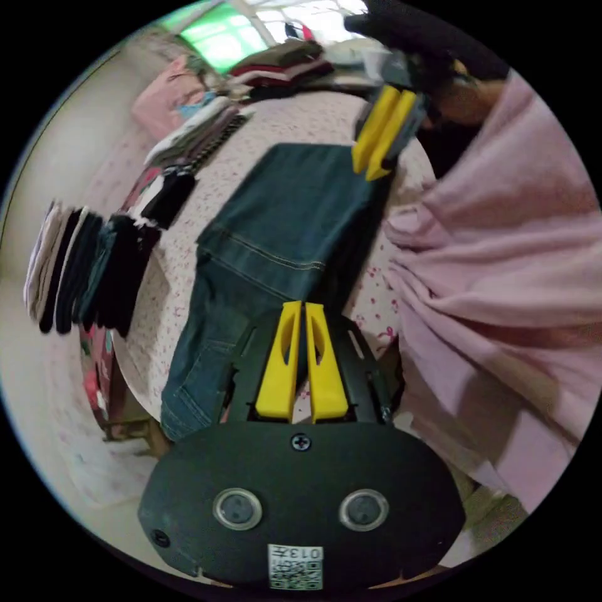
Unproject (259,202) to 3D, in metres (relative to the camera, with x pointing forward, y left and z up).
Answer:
(0.281, 0.078, 0.186)

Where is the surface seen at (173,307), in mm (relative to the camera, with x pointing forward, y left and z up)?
(335, 291, -4)

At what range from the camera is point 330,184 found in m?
0.240

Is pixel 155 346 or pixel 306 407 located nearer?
pixel 306 407

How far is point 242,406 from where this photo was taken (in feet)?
0.199

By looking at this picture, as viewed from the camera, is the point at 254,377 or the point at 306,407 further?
the point at 306,407

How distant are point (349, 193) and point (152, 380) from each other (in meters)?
0.599

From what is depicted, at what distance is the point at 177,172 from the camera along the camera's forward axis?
42.2 centimetres

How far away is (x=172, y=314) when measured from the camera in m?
0.332

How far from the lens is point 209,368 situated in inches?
9.97

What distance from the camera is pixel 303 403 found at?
219 millimetres

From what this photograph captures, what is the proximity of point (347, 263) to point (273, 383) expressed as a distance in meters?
0.190

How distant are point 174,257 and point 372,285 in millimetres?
452

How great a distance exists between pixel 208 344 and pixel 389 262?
0.302 m

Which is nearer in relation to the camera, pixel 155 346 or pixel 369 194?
pixel 369 194

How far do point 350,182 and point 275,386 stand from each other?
0.943 feet

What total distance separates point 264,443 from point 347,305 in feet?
0.644

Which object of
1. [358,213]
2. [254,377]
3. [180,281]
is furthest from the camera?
[180,281]

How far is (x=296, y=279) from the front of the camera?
23.0 cm

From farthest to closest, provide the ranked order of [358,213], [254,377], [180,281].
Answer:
[180,281], [358,213], [254,377]

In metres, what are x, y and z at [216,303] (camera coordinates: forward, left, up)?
(0.276, 0.146, 0.004)

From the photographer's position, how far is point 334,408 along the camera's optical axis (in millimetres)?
61

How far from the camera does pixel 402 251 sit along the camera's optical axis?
210mm
